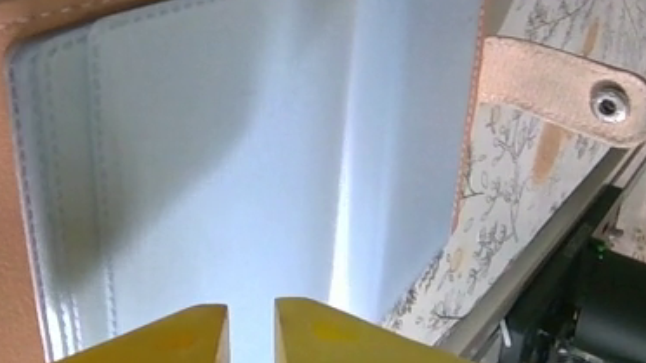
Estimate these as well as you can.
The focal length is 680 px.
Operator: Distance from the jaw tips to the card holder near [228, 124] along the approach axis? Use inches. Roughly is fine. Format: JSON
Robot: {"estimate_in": 1}
